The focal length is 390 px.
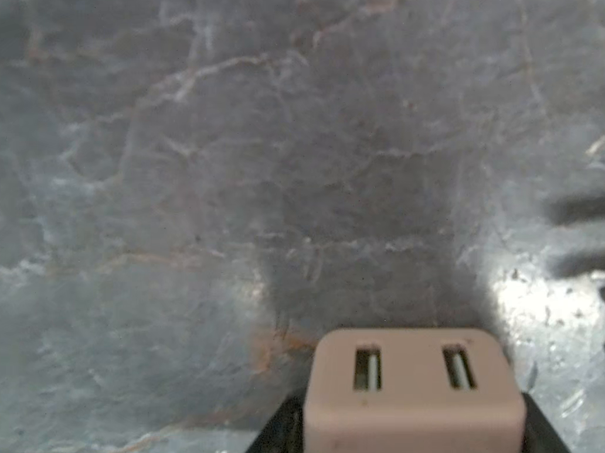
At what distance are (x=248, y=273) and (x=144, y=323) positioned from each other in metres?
0.026

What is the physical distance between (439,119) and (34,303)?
0.091m

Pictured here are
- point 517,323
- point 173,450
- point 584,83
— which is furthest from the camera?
point 173,450

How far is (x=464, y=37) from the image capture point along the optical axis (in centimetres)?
6.4

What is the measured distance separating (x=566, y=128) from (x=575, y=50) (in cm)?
1.3

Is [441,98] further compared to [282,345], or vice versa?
[282,345]

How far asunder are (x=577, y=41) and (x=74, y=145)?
0.094 m

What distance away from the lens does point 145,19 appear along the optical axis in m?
0.073

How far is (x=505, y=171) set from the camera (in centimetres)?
7.1

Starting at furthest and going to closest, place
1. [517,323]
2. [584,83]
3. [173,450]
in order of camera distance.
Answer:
[173,450] > [517,323] > [584,83]

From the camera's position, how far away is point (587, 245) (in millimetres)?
73

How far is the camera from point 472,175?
0.072 metres

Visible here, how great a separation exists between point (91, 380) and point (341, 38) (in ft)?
0.295

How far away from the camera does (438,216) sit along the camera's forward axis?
0.252 feet

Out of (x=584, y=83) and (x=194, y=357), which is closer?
(x=584, y=83)

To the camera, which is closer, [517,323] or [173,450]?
[517,323]

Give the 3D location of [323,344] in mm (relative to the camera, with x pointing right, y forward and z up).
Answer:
(5, 81, -22)

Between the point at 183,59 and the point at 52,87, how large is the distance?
2.4 cm

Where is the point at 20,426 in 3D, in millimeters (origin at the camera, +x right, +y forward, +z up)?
(-63, 112, -44)

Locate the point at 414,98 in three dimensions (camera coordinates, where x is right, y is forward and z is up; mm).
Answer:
(21, 69, 22)

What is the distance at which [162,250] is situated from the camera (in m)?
0.089

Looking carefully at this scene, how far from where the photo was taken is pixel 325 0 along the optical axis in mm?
67

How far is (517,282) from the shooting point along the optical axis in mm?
79
